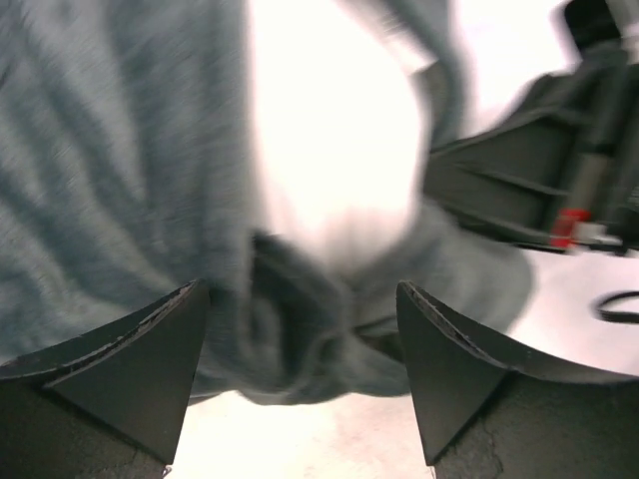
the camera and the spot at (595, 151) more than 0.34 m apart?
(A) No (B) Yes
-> (A)
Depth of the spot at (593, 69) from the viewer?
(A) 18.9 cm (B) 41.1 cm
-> (A)
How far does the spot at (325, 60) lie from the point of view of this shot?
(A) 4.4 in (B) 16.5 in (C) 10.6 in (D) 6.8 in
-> (D)
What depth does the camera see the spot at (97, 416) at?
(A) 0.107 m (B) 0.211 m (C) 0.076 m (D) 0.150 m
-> (C)
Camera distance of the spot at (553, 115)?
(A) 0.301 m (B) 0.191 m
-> (B)
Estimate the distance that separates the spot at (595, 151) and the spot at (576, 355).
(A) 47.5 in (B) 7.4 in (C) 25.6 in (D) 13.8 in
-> (D)
